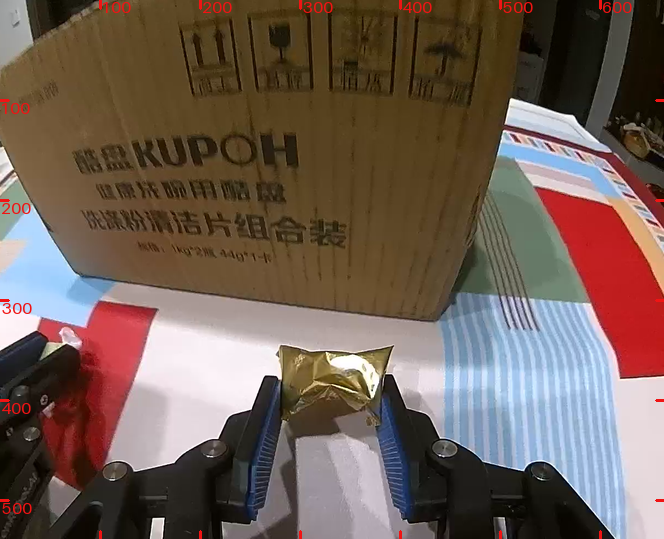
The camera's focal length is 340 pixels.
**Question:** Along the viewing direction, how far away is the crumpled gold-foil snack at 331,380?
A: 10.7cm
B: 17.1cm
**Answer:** A: 10.7cm

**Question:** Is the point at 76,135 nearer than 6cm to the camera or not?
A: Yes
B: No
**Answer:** B: No

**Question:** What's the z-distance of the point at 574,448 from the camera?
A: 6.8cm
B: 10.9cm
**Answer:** B: 10.9cm

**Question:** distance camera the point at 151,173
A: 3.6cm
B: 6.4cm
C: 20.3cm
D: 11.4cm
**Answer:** D: 11.4cm

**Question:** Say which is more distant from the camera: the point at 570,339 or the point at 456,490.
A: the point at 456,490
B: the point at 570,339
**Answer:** B: the point at 570,339

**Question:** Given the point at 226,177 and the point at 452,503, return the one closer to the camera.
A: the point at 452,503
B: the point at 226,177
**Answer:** A: the point at 452,503

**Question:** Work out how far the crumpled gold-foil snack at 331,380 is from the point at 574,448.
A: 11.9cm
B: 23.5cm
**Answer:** A: 11.9cm

